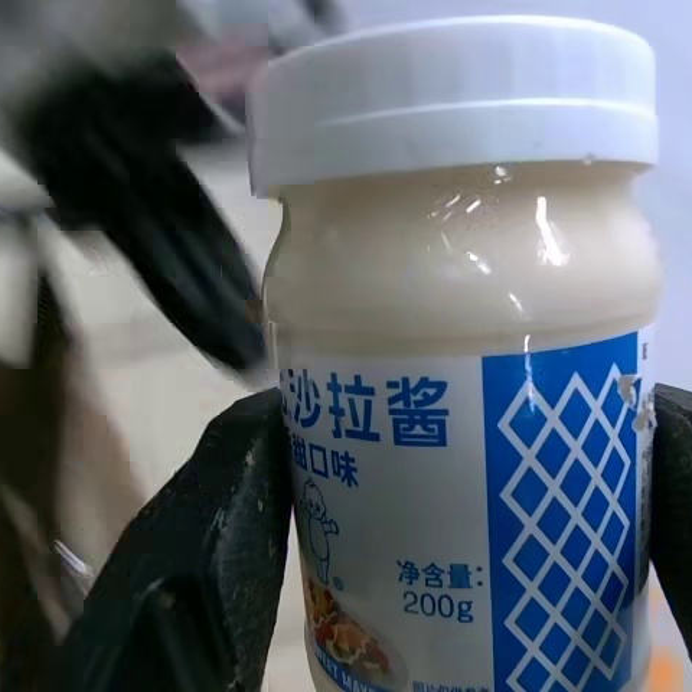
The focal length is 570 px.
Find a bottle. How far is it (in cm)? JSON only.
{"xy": [466, 277], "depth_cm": 6.0}
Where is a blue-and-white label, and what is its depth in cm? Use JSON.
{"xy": [469, 489], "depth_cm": 6.4}
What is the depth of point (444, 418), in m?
0.063
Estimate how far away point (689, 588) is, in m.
0.073
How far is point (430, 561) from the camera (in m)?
0.067
